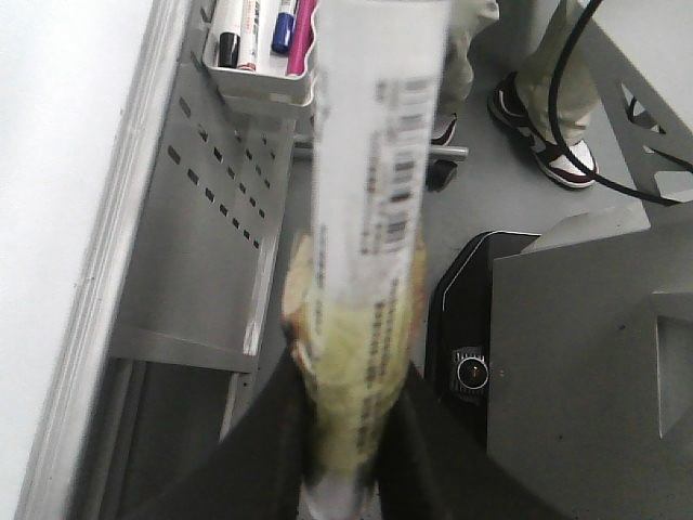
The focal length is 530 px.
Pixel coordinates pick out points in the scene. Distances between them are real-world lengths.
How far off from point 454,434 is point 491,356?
0.799 meters

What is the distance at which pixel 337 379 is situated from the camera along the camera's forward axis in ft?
0.288

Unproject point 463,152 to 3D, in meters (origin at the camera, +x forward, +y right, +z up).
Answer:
(1.058, 0.231, 0.171)

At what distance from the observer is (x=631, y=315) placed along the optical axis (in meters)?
0.510

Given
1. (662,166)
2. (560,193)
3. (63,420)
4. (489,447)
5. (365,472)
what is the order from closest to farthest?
(365,472) < (63,420) < (662,166) < (489,447) < (560,193)

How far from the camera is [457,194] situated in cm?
112.7

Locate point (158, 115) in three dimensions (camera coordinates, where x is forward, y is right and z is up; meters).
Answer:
(0.266, -0.093, 0.061)

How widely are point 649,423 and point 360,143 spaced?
50.7cm

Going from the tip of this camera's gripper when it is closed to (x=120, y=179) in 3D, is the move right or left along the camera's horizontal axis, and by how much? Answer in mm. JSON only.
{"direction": "left", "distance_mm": 106}

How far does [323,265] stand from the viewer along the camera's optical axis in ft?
0.261

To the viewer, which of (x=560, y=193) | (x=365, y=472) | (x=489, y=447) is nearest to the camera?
(x=365, y=472)

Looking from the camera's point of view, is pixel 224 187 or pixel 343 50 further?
pixel 224 187

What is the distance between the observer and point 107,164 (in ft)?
0.817

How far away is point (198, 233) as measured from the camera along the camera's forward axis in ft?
1.494

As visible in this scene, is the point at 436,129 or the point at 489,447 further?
the point at 436,129

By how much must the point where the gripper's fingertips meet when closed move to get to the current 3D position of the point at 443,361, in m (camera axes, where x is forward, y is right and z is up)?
(0.781, 0.162, -0.173)

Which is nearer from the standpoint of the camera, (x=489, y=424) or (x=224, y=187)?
(x=224, y=187)

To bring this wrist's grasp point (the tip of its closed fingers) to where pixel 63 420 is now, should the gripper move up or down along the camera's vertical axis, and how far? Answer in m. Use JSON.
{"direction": "down", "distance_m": 0.042}

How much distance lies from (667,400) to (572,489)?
182 mm

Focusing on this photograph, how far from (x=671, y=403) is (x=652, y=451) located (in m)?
0.050

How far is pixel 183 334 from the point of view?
0.436 meters

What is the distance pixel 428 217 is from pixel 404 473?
1052mm

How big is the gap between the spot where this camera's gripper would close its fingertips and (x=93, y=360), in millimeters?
161

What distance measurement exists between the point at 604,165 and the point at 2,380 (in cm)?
114.4

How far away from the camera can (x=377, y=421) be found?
0.094 meters

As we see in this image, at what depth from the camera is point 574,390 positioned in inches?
23.07

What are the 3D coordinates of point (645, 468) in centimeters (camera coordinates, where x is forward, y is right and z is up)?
(46.5, 25.8, -19.9)
